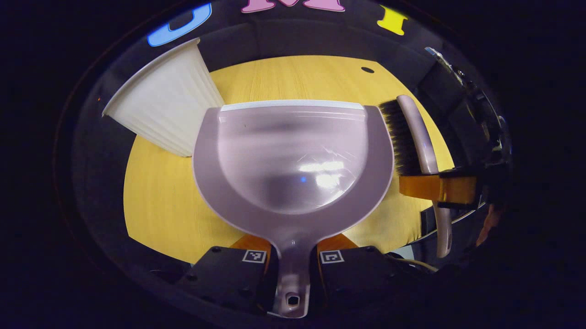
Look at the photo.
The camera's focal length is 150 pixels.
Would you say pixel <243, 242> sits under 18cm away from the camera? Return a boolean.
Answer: True
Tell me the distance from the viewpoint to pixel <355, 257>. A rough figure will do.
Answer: Around 7cm.
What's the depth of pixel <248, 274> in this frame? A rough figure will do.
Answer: Around 5cm.
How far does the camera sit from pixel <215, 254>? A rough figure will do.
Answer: Around 7cm.
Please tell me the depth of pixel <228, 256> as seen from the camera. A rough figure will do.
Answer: Around 7cm.
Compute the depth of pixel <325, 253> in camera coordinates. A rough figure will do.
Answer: Around 7cm.
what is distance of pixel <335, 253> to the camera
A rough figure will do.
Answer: Around 7cm.
